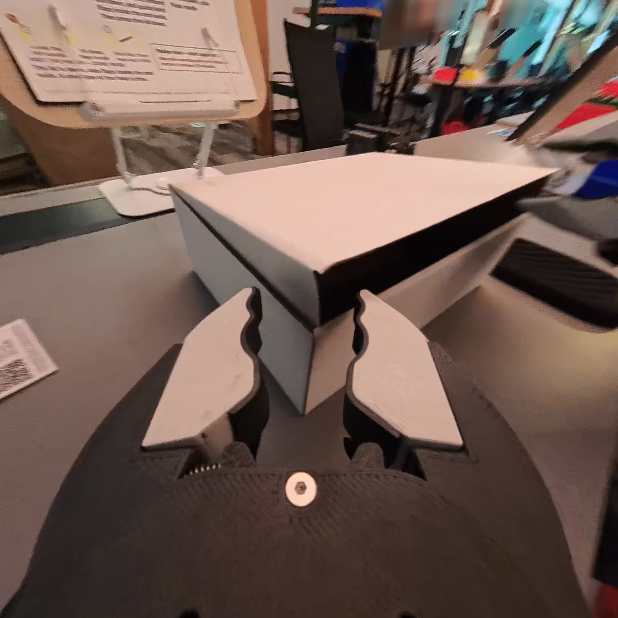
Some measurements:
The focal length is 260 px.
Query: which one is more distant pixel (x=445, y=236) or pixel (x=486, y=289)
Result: pixel (x=486, y=289)
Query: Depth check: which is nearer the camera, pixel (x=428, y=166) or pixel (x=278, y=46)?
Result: pixel (x=428, y=166)
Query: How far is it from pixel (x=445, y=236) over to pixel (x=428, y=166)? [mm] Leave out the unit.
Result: 168
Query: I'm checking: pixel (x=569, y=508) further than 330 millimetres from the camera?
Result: No
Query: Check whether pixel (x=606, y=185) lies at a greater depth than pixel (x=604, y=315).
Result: Yes
